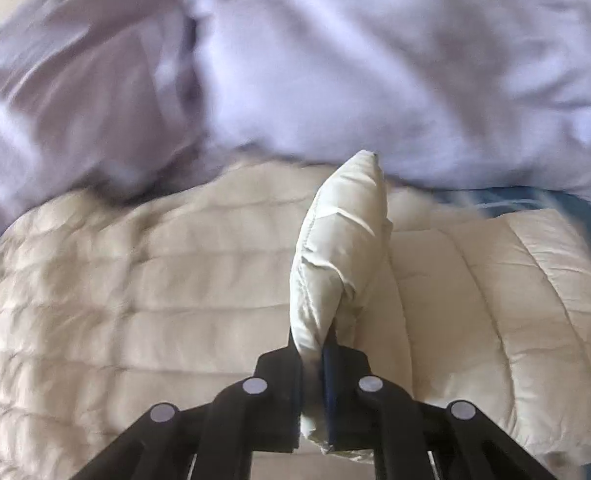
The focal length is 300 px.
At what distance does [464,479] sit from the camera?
4.1cm

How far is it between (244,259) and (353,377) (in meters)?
0.145

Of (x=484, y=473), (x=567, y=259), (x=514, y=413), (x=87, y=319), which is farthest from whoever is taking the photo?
(x=87, y=319)

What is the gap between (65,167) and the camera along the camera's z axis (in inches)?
9.27

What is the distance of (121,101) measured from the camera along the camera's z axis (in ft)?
0.769

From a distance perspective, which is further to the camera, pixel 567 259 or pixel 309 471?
pixel 567 259

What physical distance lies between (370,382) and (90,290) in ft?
0.715

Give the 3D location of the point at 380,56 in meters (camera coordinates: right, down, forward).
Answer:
(0.061, -0.138, 0.188)

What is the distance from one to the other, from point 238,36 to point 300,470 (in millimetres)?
293

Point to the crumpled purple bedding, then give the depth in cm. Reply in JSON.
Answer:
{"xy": [313, 57], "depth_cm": 19.8}

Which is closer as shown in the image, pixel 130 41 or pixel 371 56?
pixel 371 56

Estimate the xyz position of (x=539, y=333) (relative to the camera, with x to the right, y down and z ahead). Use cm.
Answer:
(13.2, 5.0, 11.7)

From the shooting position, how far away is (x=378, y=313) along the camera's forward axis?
5.59 inches

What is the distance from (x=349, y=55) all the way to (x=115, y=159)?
23.5 cm

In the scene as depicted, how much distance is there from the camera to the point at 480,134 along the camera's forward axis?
0.218 metres

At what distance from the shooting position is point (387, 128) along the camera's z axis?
0.735 feet

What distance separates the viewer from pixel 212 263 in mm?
209

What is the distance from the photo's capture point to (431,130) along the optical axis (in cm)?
21.9
